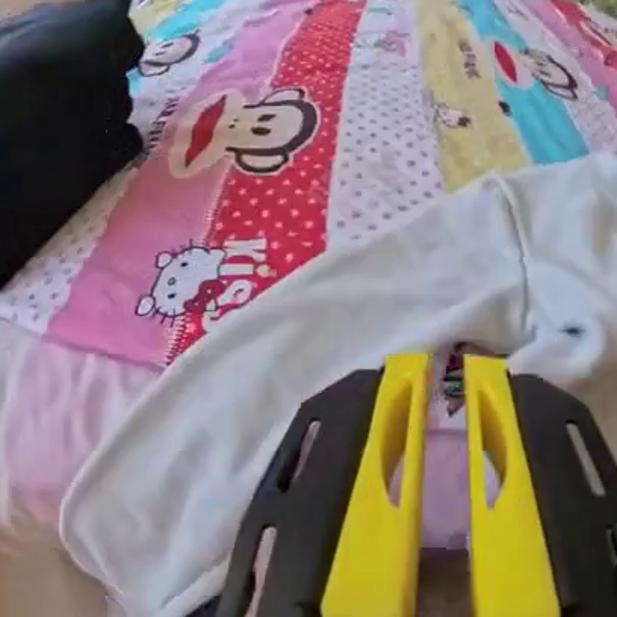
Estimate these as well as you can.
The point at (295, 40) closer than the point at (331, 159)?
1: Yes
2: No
2
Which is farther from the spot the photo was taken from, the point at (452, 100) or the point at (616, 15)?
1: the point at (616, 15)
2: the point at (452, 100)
1
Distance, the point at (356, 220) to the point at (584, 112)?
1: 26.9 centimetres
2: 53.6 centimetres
2
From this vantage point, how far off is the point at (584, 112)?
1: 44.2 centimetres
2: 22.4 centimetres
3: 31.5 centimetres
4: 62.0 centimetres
4
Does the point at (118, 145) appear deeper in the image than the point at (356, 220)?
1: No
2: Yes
2
